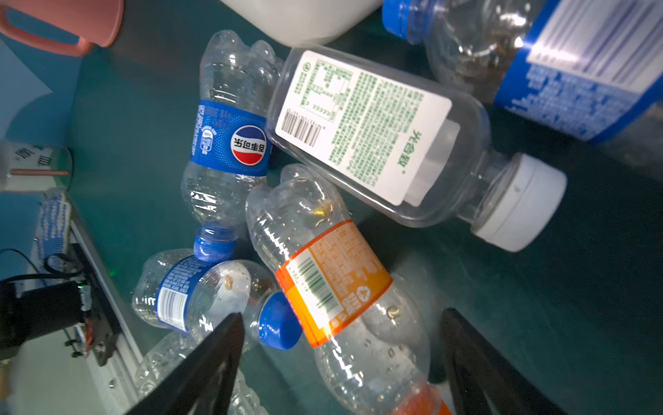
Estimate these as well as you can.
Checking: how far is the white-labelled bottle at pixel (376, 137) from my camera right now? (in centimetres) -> about 12.3 centimetres
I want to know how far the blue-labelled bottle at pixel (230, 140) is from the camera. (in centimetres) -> about 15.6 centimetres
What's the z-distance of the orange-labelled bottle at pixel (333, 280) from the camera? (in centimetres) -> about 11.5 centimetres
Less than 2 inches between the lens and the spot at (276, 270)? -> no
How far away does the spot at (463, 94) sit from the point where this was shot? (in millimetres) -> about 105 millimetres
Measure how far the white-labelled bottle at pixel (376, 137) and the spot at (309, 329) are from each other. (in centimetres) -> about 9.8 centimetres
